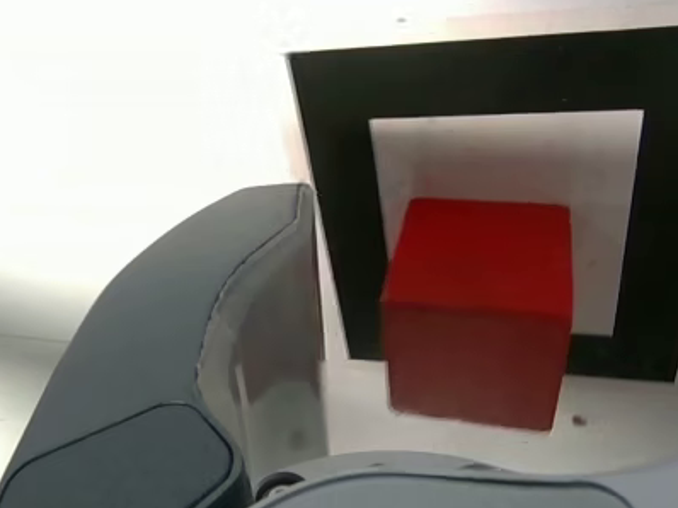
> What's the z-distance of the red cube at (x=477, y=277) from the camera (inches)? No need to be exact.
Around 6 inches
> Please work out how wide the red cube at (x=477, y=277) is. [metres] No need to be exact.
Around 0.04 metres
